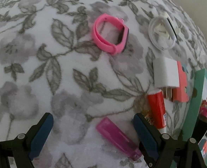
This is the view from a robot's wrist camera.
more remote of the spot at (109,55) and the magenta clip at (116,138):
spot at (109,55)
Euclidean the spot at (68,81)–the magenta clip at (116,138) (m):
0.09
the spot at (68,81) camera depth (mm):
124
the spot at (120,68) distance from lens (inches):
6
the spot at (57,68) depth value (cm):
12
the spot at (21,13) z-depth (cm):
12
